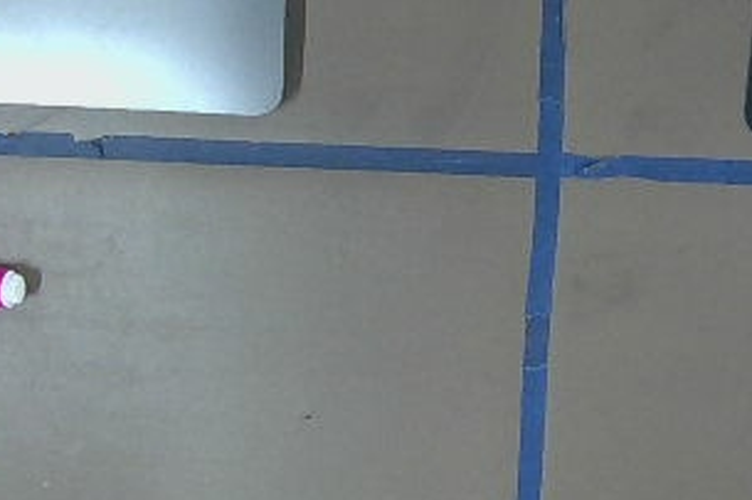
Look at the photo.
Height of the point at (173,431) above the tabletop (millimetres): 0
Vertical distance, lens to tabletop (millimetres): 455
